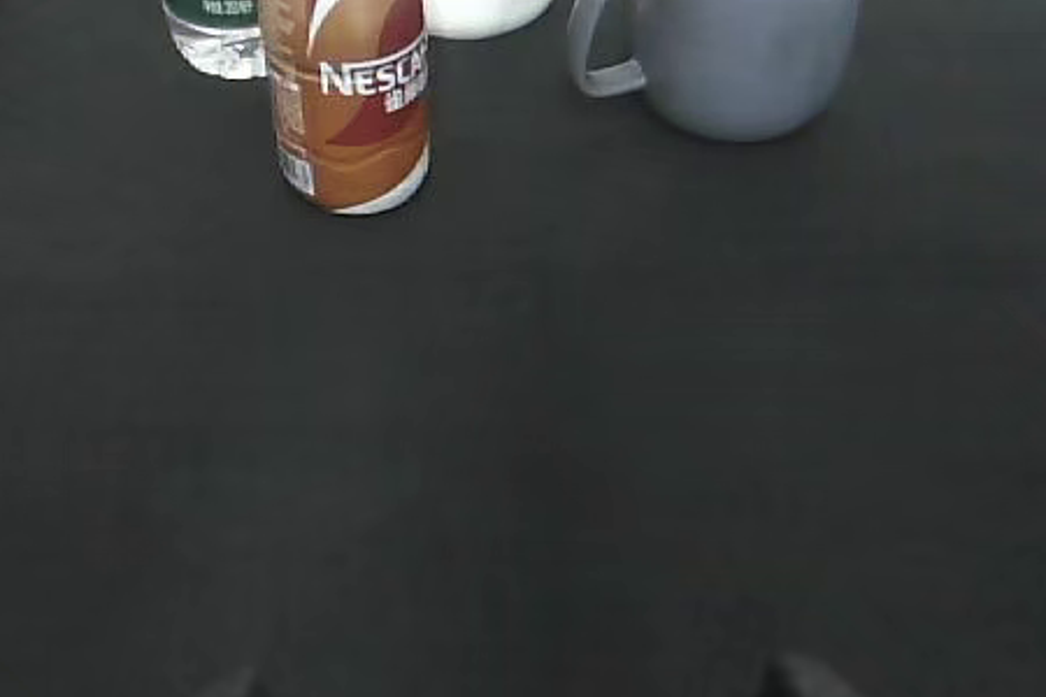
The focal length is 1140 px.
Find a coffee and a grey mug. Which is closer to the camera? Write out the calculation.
Coffee: at (354, 103), depth ≈ 34.7 cm
Grey mug: at (731, 54), depth ≈ 39.0 cm
Depths: 34.7 < 39.0
Closer: coffee
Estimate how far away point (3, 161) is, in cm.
39.7
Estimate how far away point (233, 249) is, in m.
0.372
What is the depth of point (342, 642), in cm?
28.3
